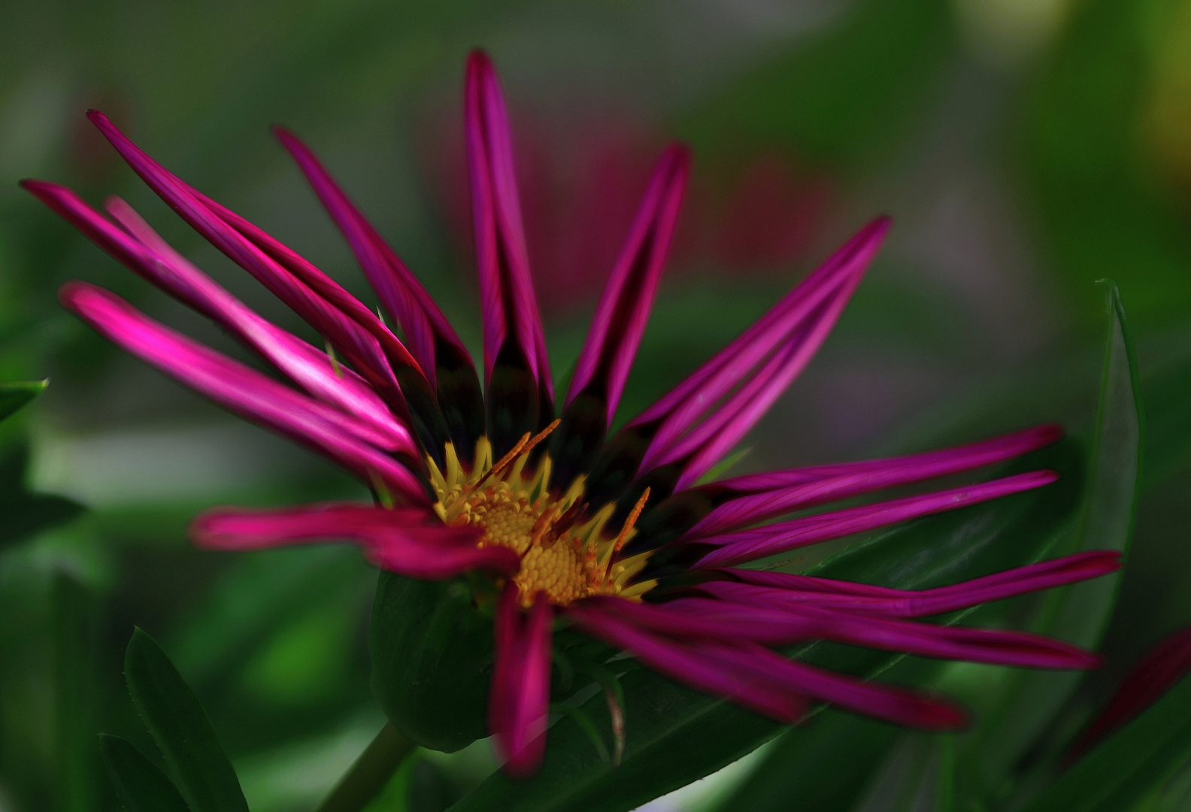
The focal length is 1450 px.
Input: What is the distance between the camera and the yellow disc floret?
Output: Depth: 105 mm.
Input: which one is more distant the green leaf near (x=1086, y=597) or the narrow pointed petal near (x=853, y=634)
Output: The green leaf.
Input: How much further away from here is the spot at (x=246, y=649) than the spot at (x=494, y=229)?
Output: The gap is 33 mm.
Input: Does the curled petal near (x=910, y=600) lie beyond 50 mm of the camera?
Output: yep
